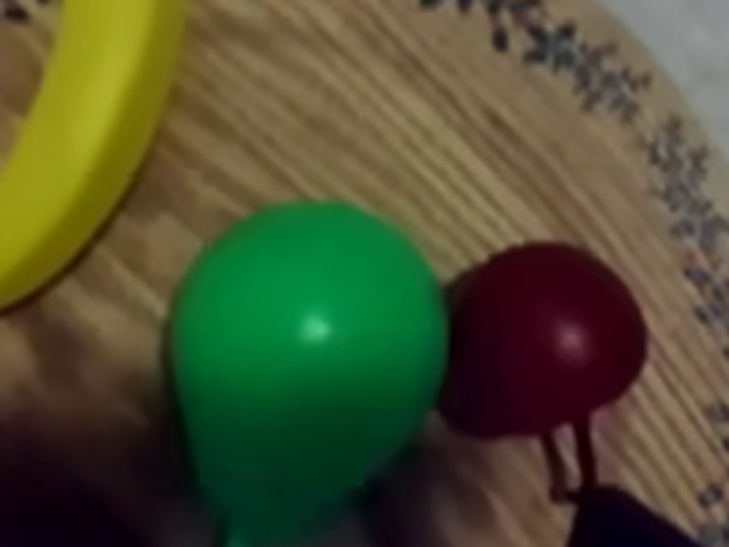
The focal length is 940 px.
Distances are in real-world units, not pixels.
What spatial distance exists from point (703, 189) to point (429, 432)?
0.11 metres

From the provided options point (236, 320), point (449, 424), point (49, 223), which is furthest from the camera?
point (449, 424)

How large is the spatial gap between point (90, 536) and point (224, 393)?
0.07 meters

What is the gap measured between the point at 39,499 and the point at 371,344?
11.1cm

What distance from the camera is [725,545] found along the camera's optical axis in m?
0.26

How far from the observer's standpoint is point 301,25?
0.28m

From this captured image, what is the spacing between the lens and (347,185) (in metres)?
0.27

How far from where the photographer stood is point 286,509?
0.698ft

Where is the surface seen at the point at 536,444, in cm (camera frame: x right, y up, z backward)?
(5.0, -4.8, -26.3)

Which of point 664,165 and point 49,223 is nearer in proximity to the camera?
point 49,223

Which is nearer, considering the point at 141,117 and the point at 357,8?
the point at 141,117

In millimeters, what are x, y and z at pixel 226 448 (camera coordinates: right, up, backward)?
(-31, -39, -207)

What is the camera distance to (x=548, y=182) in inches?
10.77

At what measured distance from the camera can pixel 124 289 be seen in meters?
0.26

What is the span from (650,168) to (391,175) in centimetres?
7.9

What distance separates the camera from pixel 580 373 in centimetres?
21.9

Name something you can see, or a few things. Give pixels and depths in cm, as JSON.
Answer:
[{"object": "small red fruit", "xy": [546, 340], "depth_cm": 22.0}, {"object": "wooden board", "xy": [475, 112], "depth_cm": 27.6}, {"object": "pear", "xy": [306, 361], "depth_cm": 20.2}]

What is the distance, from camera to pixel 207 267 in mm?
213
